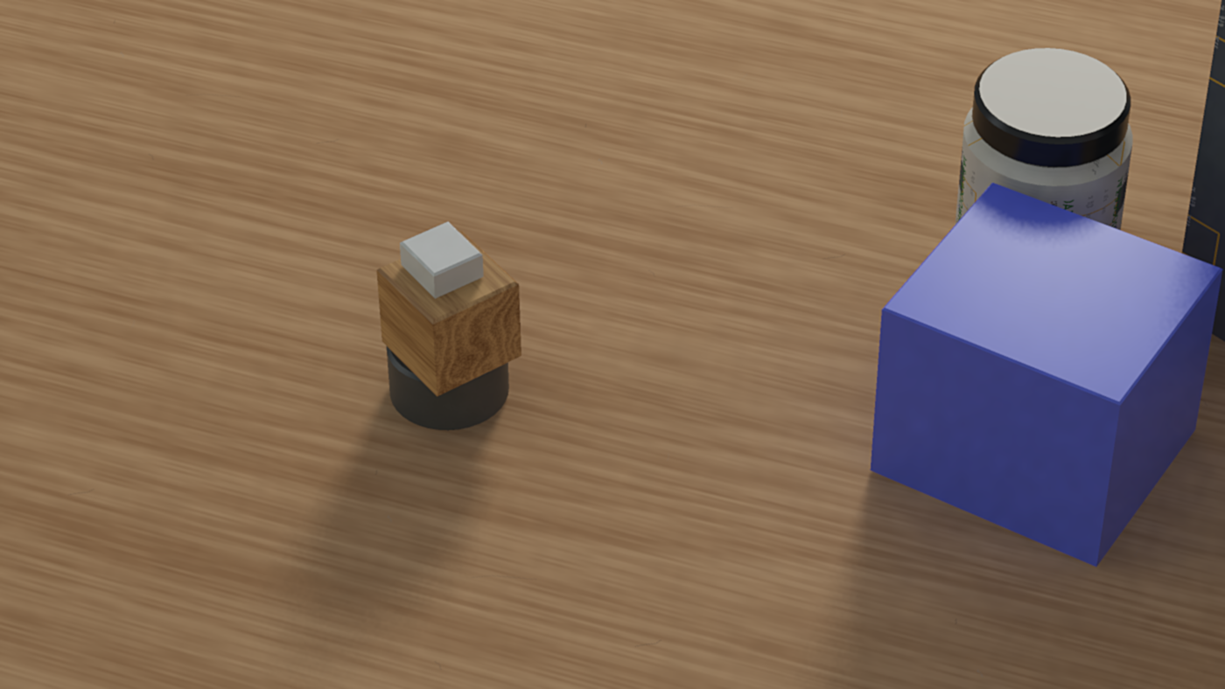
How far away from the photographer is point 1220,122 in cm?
113.9

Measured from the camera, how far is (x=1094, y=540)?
1097 mm

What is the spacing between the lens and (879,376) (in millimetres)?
1109

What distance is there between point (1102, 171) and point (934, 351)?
4.40 inches

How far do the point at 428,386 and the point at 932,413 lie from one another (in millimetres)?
189

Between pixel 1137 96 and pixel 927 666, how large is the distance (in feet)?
1.152

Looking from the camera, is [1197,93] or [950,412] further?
[1197,93]

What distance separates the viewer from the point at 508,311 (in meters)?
1.132

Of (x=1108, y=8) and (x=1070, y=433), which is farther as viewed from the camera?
(x=1108, y=8)

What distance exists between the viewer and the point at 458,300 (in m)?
1.118

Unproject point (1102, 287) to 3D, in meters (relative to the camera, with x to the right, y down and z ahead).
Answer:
(0.178, -0.021, 1.095)

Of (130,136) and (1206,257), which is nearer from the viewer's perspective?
(1206,257)

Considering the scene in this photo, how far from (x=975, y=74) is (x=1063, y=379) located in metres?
0.299

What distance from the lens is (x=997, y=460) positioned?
1100 millimetres

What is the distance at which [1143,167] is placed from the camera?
1278 mm

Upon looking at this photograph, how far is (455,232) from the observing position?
112.8 cm

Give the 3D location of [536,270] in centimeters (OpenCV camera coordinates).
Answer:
(-3.1, -3.0, 123.1)
